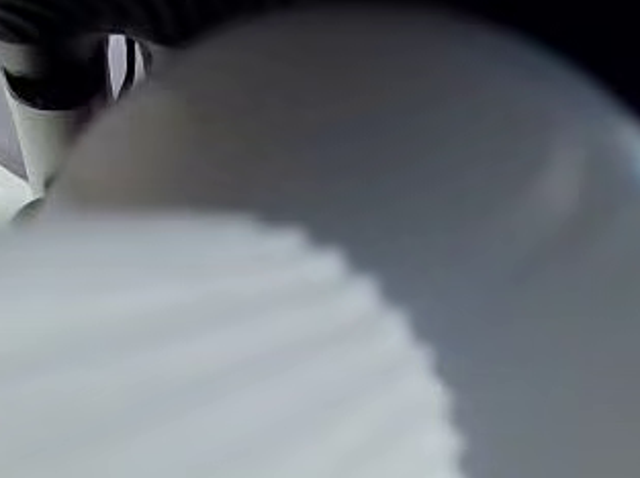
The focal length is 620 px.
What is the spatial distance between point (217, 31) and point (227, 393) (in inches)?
1.35

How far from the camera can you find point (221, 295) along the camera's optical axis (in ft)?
0.180

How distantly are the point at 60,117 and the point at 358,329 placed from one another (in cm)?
6.4

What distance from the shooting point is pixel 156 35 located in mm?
67

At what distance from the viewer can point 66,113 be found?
0.311 feet

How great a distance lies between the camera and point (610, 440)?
0.053m

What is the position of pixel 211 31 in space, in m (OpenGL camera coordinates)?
(-0.010, 0.019, -0.063)

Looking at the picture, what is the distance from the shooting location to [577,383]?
0.053 meters

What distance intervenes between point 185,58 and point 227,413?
1.37 inches

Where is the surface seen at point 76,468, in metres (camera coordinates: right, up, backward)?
(-0.019, -0.018, -0.046)

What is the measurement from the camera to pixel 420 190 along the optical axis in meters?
0.056

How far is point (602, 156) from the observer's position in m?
0.054

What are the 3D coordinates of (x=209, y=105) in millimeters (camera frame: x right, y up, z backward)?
(-10, 12, -62)

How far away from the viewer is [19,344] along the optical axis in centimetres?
4.9

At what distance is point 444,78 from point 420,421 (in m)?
0.030

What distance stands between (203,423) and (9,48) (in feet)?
0.222

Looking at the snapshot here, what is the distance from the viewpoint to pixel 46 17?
0.233 ft
